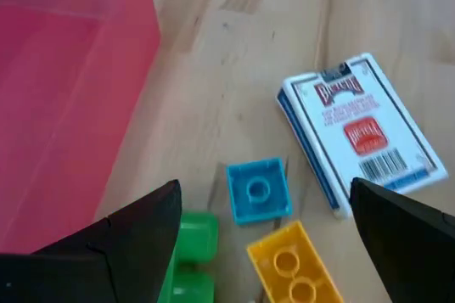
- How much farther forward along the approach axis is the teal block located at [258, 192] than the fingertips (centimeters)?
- The teal block located at [258, 192] lies ahead of the gripper tips, along the gripper axis, by 3.9 centimetres.
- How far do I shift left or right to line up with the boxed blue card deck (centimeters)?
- The side-to-side move that centers the gripper on the boxed blue card deck is 5.8 centimetres to the right.
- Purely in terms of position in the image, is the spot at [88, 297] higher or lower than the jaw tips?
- The spot at [88, 297] is lower in the image.
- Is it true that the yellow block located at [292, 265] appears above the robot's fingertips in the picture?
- No.
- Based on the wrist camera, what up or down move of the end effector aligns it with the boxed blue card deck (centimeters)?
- In the tool frame, the up-or-down offset from the tool line to the boxed blue card deck is 0.8 centimetres up.
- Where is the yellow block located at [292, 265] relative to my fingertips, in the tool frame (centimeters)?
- In the tool frame, the offset from the fingertips to the yellow block located at [292, 265] is 1.3 centimetres to the right, 4.7 centimetres down and 1.4 centimetres forward.
